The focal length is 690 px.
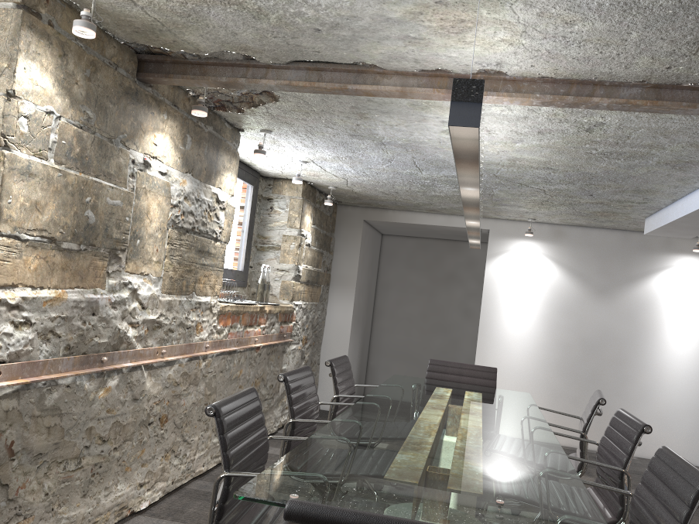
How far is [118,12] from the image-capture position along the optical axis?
8.36ft

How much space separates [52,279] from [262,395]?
2.88 meters

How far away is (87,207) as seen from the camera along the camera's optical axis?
2.73 meters

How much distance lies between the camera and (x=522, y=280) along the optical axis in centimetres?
682

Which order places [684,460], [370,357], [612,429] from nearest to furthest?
[684,460]
[612,429]
[370,357]

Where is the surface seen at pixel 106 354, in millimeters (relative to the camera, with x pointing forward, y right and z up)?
(2928, -1040, -398)

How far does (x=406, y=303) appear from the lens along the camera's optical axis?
8378mm

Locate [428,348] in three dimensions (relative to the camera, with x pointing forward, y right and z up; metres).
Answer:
(8.29, 0.96, -1.05)

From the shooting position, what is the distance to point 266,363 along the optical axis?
5.30 metres

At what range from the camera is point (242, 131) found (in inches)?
169

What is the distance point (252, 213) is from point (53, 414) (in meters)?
3.25

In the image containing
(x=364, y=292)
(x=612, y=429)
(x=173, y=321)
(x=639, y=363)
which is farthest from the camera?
(x=364, y=292)

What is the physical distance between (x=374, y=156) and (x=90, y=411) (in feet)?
8.20

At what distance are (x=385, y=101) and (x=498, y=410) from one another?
65.7 inches

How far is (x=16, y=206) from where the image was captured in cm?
232

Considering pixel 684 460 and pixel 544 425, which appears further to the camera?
pixel 544 425

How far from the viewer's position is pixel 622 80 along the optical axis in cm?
264

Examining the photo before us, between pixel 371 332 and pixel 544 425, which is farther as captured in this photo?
pixel 371 332

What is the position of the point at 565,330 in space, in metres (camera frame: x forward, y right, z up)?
(6.71, 2.11, -0.67)

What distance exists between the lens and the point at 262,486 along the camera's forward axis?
172 centimetres

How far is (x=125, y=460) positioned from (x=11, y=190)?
151 centimetres

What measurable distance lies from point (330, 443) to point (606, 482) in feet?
4.63

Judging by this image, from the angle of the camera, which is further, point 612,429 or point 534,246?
point 534,246
